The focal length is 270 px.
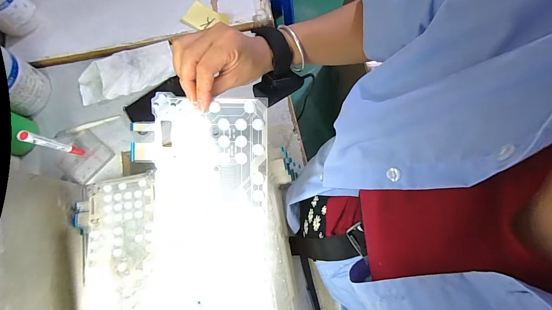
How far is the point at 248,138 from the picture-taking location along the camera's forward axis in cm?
30.3

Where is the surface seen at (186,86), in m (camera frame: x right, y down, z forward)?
(-0.093, -0.071, 0.281)

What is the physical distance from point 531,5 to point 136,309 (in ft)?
1.940

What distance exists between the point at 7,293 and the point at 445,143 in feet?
1.750

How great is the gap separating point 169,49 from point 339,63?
42.9 centimetres

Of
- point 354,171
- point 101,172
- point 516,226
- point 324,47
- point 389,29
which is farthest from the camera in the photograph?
point 101,172

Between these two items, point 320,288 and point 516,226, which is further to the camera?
point 320,288

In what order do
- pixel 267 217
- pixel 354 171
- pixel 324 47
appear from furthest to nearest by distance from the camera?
pixel 267 217
pixel 324 47
pixel 354 171

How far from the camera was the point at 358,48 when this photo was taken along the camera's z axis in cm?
36.5

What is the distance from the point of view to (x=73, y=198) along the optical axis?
1.717 ft

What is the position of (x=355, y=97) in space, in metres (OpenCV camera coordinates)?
(0.080, -0.058, 0.275)

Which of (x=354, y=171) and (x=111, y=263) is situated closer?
(x=354, y=171)

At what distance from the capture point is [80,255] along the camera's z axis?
504 millimetres

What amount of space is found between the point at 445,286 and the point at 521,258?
4.9 cm

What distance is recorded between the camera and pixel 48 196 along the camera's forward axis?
0.467 meters

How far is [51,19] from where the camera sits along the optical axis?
2.165 ft

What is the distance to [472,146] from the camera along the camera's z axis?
0.182 metres

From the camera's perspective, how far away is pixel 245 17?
2.135 feet

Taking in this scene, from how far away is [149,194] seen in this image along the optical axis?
502 mm

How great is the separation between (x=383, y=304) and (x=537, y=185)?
0.128 metres

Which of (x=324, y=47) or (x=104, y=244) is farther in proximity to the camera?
(x=104, y=244)

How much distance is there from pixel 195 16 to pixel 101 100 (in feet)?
0.959

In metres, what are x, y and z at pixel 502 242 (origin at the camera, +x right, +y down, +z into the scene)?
(0.139, 0.054, 0.166)
